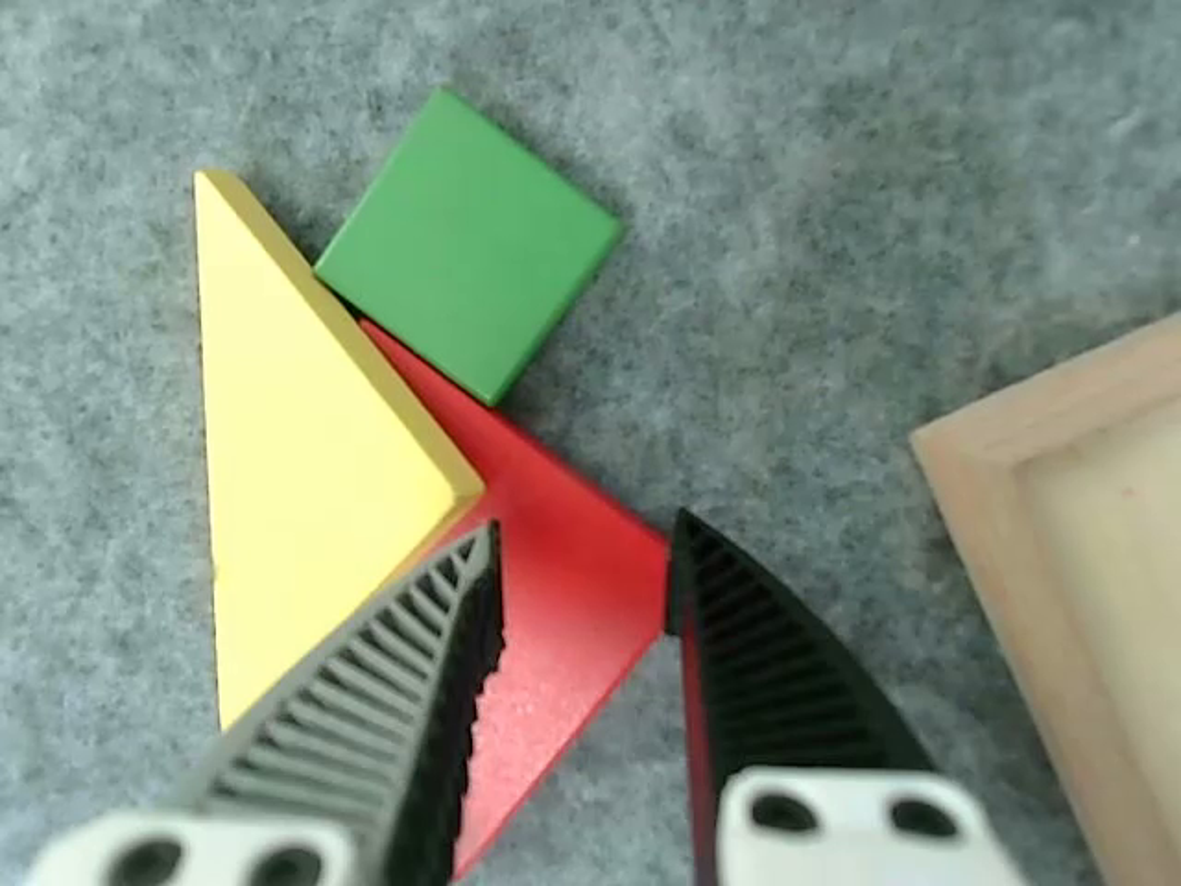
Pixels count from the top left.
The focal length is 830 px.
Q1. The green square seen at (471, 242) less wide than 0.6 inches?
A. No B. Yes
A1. A

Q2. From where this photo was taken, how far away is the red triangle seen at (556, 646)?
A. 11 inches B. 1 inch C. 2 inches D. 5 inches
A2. D

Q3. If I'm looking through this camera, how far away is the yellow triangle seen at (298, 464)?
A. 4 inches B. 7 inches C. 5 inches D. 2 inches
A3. C

